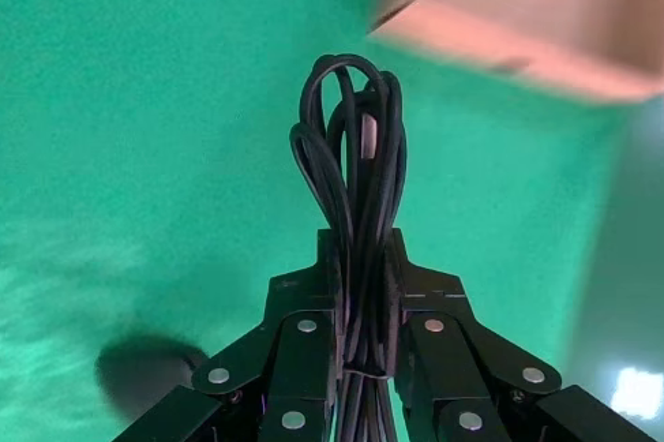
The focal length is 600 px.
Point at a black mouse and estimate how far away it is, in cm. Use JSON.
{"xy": [145, 375], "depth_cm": 33.6}
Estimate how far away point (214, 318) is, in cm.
34.4
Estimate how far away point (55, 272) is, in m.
0.316
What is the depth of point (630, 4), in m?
0.390
